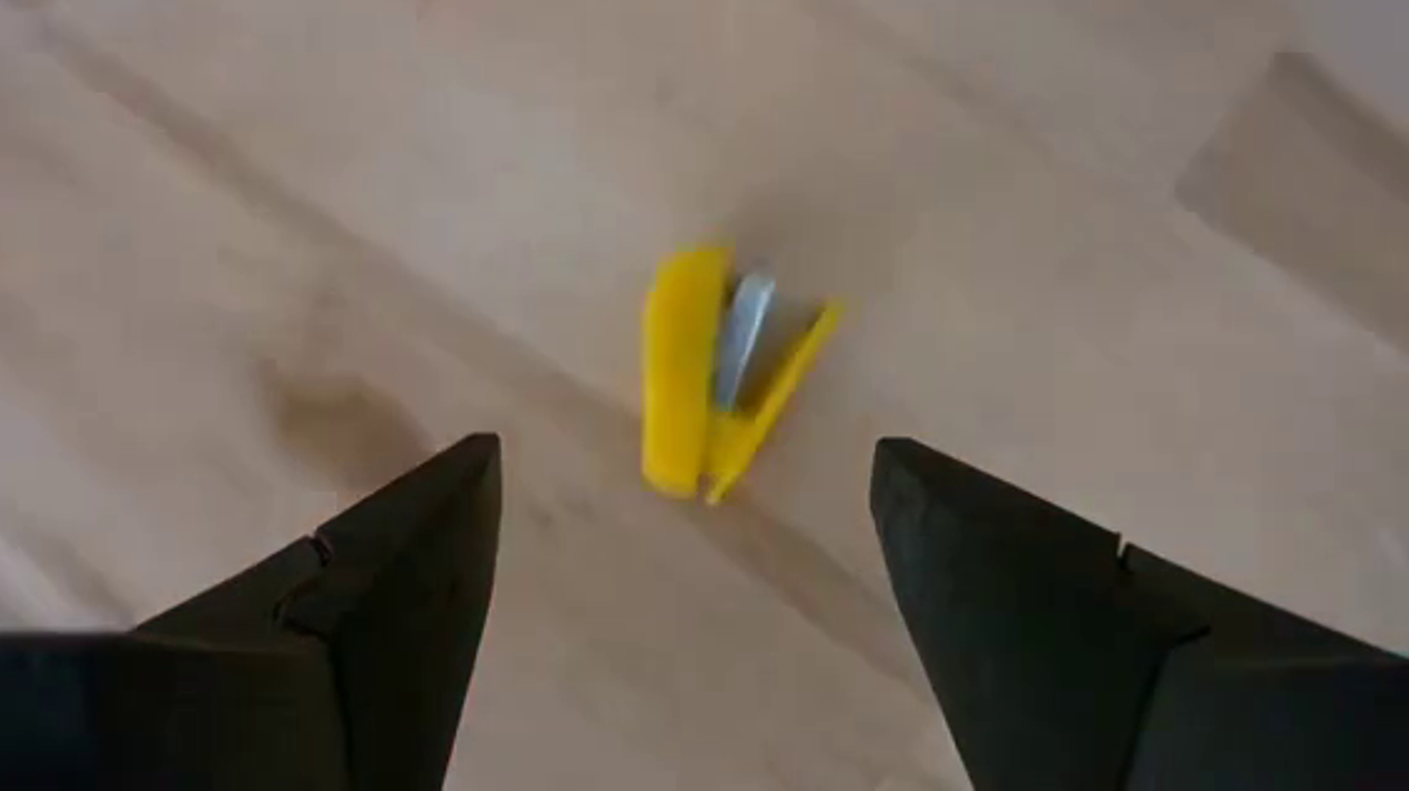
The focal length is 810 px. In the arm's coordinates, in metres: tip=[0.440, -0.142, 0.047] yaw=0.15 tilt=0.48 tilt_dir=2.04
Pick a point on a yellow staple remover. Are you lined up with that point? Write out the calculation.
Yellow staple remover: pixel (709, 373)
Where the gripper would land: (705, 482)
Offset right in the image ≈ 0.001 m
Offset up in the image ≈ 0.017 m
Image right, in the arm's axes = (cos(yaw), sin(yaw)) = (cos(0.15), sin(0.15)) = (0.989, 0.149)
Image up, in the arm's axes = (-sin(yaw), cos(yaw)) = (-0.149, 0.989)
Move = offset right · image right + offset up · image up = 0.001 · (0.989, 0.149) + 0.017 · (-0.149, 0.989) = (-0.002, 0.017) m
Goal = tip + move = (0.440, -0.142) + (-0.002, 0.017) = (0.438, -0.125) m
Distance to move = √((-0.002)² + 0.017²) = 0.017 m
Lined up (within 0.02 m)? 0.017 < 0.02, so yes
